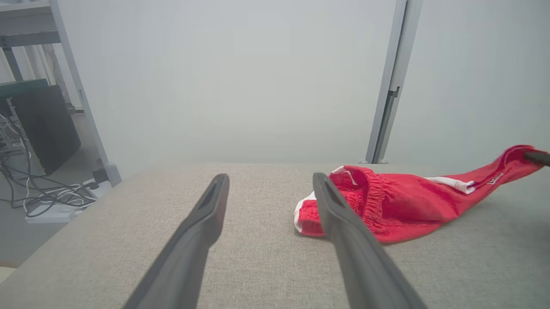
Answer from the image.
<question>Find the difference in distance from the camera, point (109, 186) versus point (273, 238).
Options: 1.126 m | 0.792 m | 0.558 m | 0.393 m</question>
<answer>0.792 m</answer>
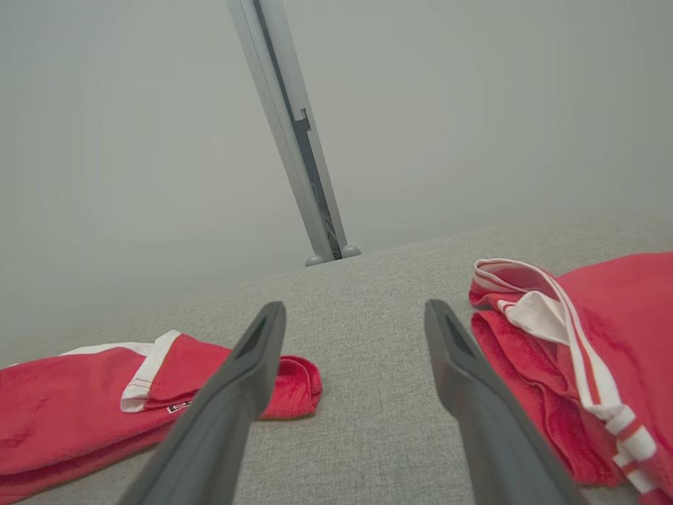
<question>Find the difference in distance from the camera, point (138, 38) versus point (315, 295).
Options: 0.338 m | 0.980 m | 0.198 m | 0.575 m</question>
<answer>0.198 m</answer>
